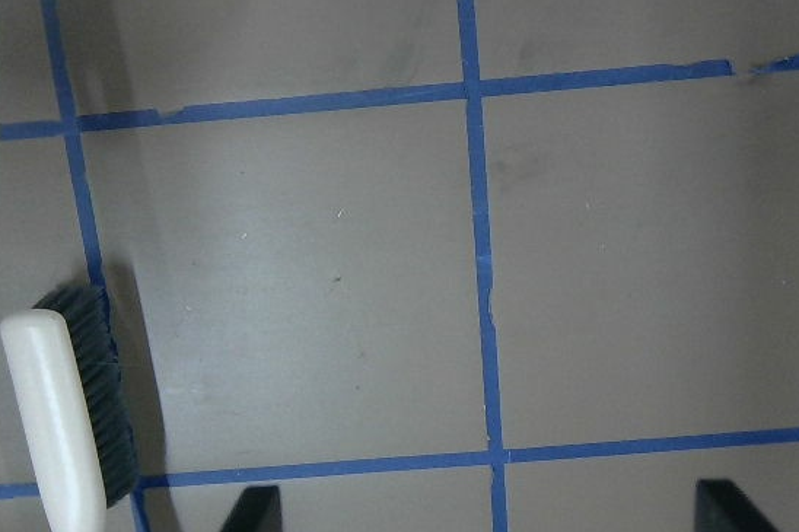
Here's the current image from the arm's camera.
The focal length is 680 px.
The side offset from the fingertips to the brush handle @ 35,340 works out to 23.7 cm left.
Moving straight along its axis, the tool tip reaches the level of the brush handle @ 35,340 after 21.3 cm.
